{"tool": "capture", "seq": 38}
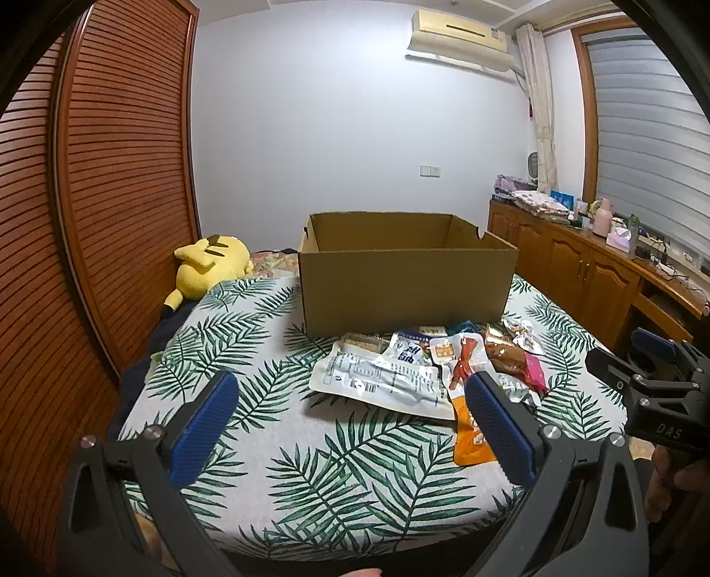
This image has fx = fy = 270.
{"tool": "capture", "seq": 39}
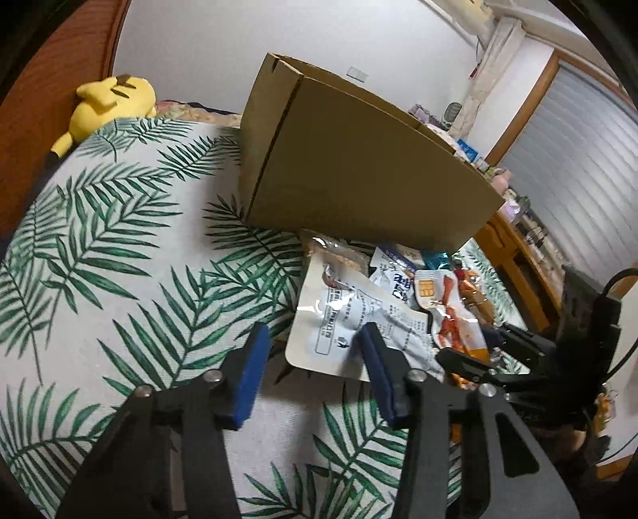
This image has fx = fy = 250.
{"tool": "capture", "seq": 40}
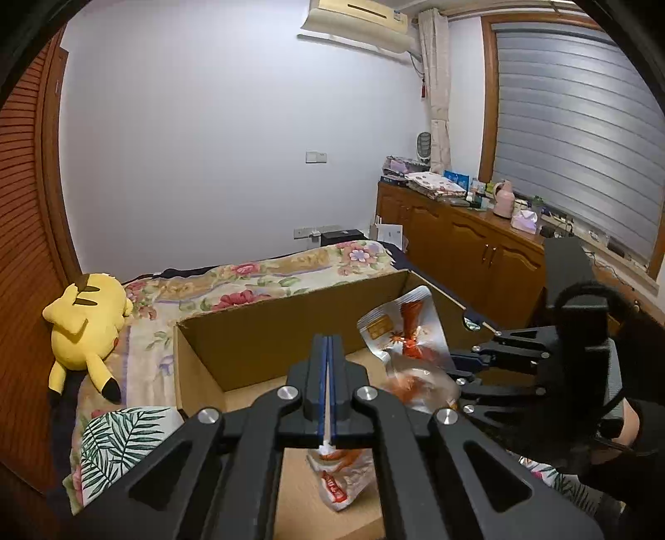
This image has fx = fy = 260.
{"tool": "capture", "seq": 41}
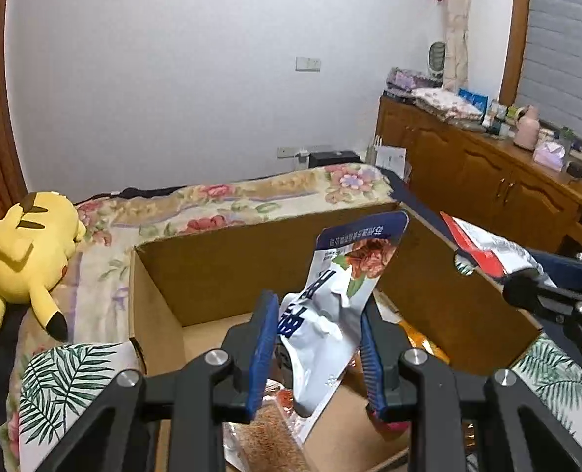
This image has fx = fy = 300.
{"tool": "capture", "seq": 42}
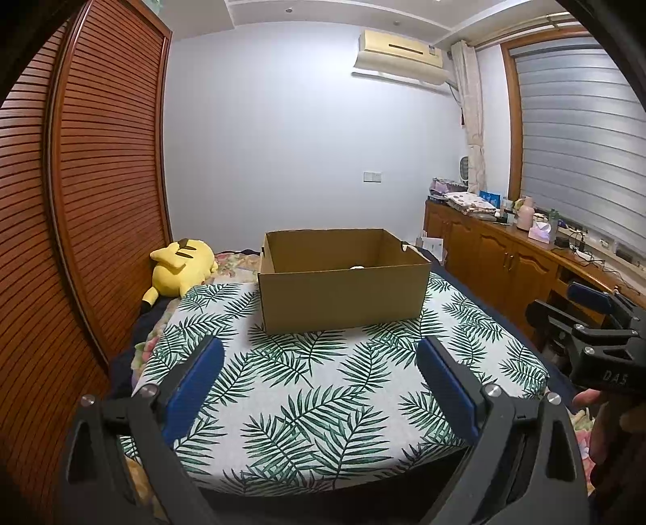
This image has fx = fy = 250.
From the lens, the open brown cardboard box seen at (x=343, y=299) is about 42 cm away.
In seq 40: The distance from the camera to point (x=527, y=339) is 16 cm.
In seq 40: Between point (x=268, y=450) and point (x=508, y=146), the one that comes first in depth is point (x=268, y=450).
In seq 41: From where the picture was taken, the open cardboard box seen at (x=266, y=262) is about 32 cm away.
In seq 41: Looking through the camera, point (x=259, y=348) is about 9 cm away.
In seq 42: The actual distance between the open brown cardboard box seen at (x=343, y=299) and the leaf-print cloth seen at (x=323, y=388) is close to 15 cm.
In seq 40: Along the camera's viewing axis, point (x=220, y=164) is 151 cm out.
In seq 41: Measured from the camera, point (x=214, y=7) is 130 cm away.
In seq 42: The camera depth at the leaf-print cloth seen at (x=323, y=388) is 32 cm.
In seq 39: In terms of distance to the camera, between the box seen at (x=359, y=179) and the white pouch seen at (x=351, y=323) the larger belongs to the box.
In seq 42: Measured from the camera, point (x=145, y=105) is 73 cm away.
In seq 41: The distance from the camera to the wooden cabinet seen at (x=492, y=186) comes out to 125 cm.
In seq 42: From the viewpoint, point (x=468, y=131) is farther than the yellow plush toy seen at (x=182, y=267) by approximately 76 cm.
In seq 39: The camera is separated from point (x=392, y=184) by 19 cm.
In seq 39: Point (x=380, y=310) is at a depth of 14 cm.
